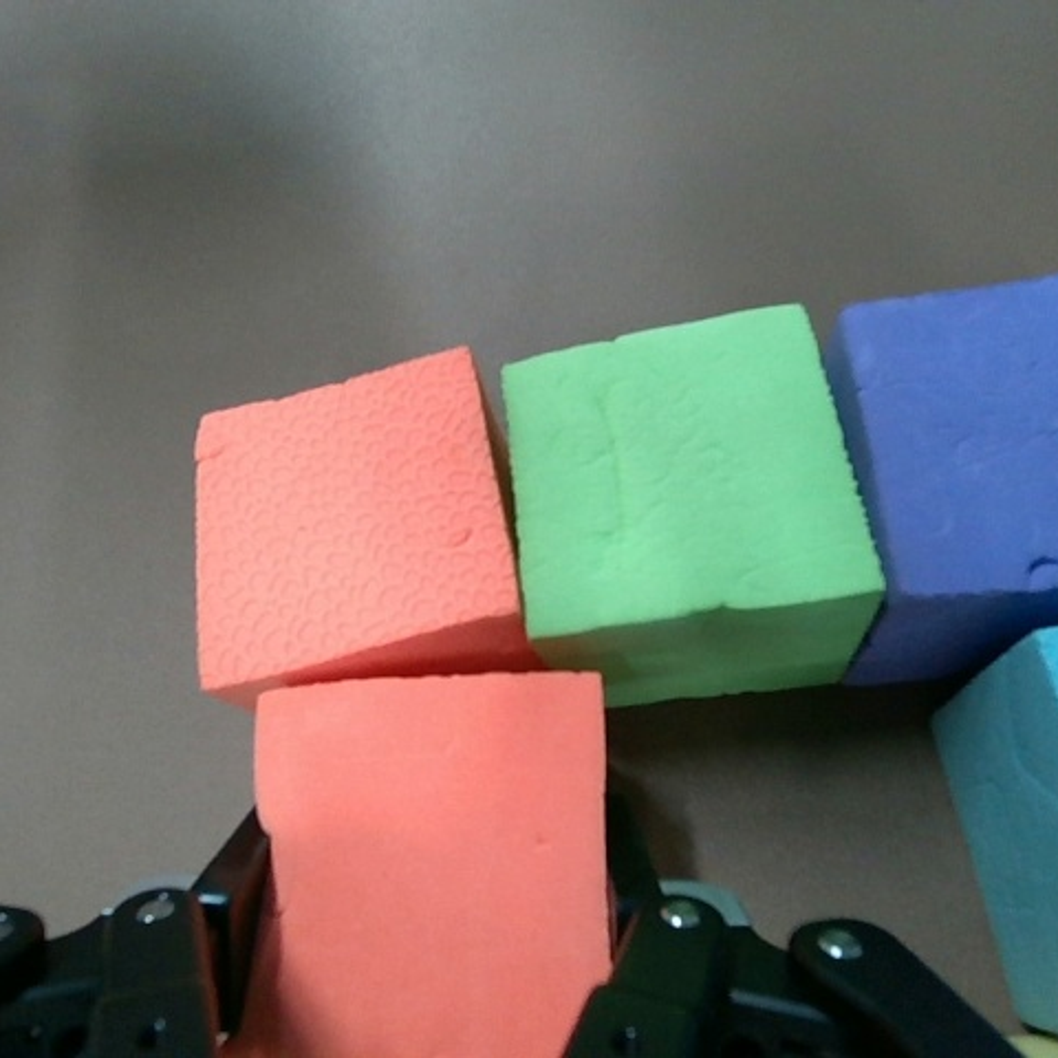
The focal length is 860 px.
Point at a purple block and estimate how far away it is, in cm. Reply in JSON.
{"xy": [1017, 417], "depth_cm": 14.8}
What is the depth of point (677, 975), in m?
0.099
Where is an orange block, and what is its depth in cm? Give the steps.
Location: (355, 556)
Edges: (197, 563), (503, 507)
Apparent span = sqrt((503 - 197)^2 + (563 - 507)^2) = 311 px
Real span: about 5.9 cm
Depth = focal length * real span / apparent span = 860 * 5.9 / 311 = 16.3 cm
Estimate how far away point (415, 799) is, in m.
0.132
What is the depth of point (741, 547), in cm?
14.6
